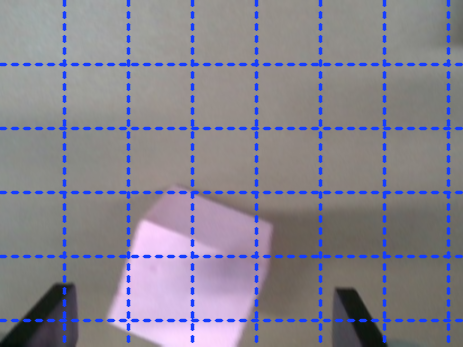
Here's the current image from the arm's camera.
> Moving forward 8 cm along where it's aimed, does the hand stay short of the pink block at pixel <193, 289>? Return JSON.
{"estimate": false}
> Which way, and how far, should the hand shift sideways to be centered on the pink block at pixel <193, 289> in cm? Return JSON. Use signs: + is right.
{"right_cm": -0.8}
